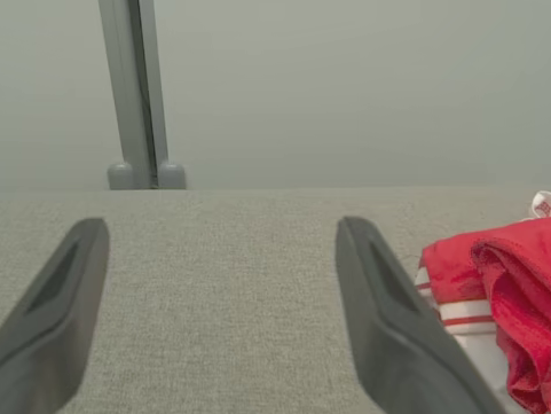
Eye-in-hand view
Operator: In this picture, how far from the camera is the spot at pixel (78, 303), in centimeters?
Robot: 8.2 centimeters
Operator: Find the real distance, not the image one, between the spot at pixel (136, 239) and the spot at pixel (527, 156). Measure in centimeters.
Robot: 61.9 centimeters
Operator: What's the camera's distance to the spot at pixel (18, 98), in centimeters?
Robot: 75.3 centimeters
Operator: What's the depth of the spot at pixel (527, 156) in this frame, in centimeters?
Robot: 82.4 centimeters
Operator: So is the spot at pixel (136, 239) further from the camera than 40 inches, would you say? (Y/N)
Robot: N
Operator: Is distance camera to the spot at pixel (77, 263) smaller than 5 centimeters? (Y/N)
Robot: N
